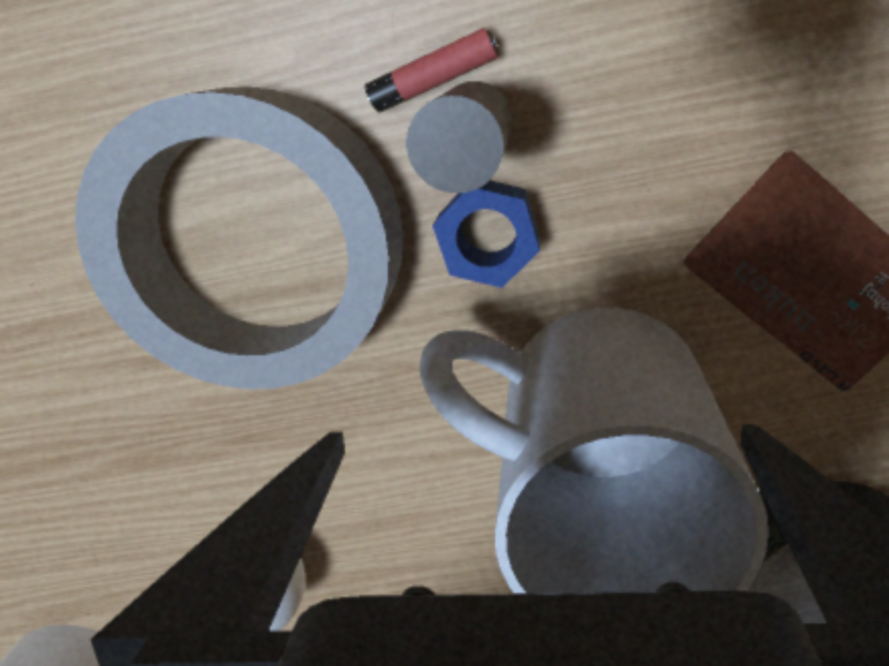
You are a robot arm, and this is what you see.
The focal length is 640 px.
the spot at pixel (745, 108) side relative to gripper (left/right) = right
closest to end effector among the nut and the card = the nut
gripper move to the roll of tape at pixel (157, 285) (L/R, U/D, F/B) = left: 13 cm / up: 0 cm / forward: 8 cm
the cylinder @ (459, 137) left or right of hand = left
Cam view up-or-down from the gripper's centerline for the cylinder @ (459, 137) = up
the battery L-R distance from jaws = left: 3 cm
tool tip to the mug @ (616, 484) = 12 cm
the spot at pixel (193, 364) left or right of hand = left
